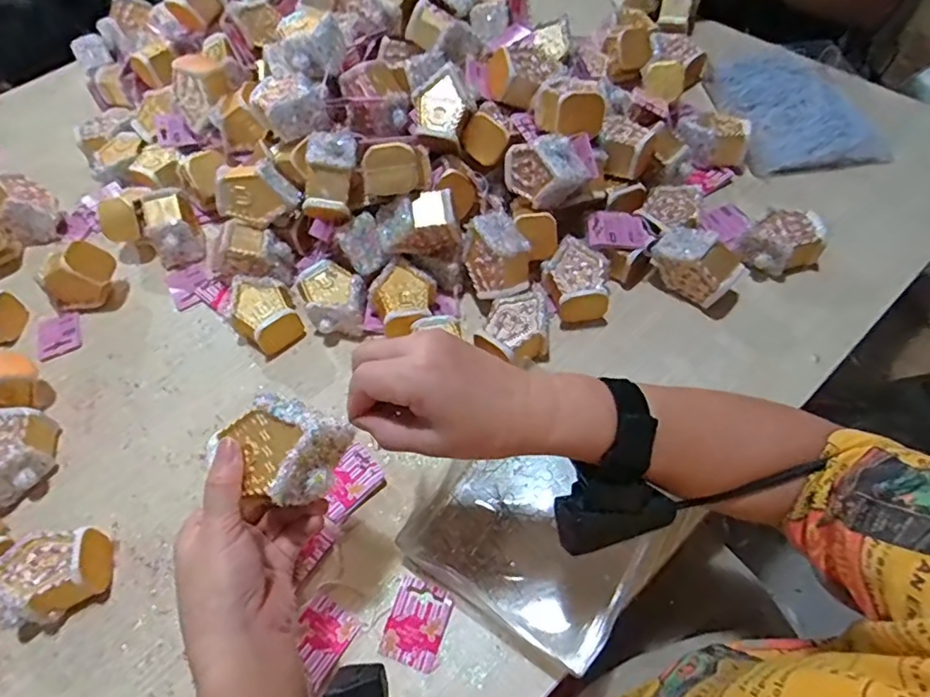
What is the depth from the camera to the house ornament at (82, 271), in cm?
63.4
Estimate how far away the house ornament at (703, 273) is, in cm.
58.6
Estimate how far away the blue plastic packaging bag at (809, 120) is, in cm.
74.4
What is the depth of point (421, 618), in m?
0.44
